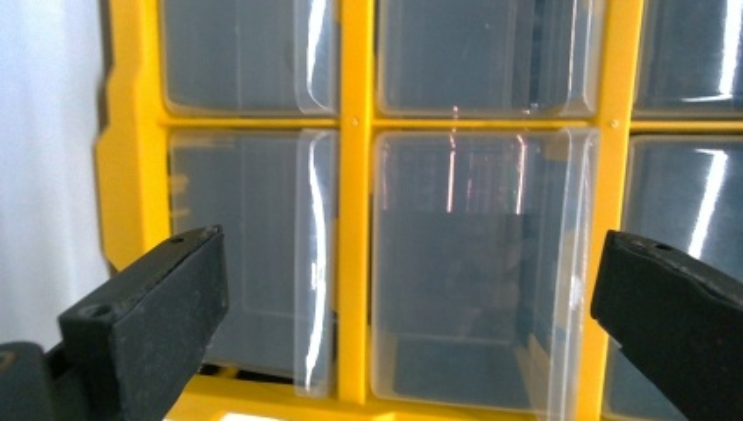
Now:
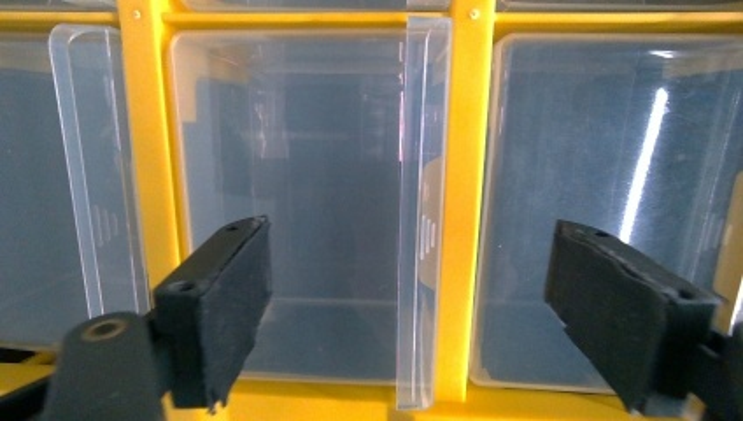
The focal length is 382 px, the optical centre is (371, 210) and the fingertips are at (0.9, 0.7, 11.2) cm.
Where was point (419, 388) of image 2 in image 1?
[561, 417]
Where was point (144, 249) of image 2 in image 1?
[341, 293]
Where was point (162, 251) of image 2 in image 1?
[353, 295]
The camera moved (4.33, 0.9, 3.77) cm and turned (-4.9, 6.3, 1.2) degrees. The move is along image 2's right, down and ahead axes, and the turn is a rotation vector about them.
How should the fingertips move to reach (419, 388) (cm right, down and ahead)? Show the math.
In image 1: (561, 417)
Lens distortion: small
With the camera's turn undone = (561, 417) rotated by (4.9, -6.3, -1.2) degrees = (508, 365)
Shift in x = 508 - 419 = 89 px
Pixels from centre = 508 - 371 = 137 px
Depth = (focal length · move right - pixels from centre · move ahead) / shift = (382 · 4.33 - 137 · 3.77) / 89 = (1654.06 - 516.49) / 89 = 1137.57 / 89 = 12.8 cm
Right of the camera = (x - centre x) · depth / focal length = (419 - 371) · 12.8 / 382 = 1.6 cm
Down from the camera = (y - centre y) · depth / focal length = (388 - 210) · 12.8 / 382 = 6.0 cm
From the fingertips = (right, down, depth) - fingertips = (1.6, 6.0, 12.8) - (0.9, 0.7, 11.2) = (0.7, 5.3, 1.6) cm
Between the fingers? no
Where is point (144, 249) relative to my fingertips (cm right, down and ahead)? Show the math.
In image 1: (341, 293)
Lens distortion: small
With the camera's turn undone = (341, 293) rotated by (4.9, -6.3, -1.2) degrees = (300, 261)
Shift in x = 300 - 144 = 156 px
Pixels from centre = 300 - 371 = -71 px
Depth = (focal length · move right - pixels from centre · move ahead) / shift = (382 · 4.33 - (-71) · 3.77) / 156 = (1654.06 - (-267.67)) / 156 = 1921.73 / 156 = 12.3 cm
Right of the camera = (x - centre x) · depth / focal length = (144 - 371) · 12.3 / 382 = -7.3 cm
Down from the camera = (y - centre y) · depth / focal length = (249 - 210) · 12.3 / 382 = 1.3 cm
From the fingertips = (right, down, depth) - fingertips = (-7.3, 1.3, 12.3) - (0.9, 0.7, 11.2) = (-8.2, 0.6, 1.1) cm
Between the fingers? no
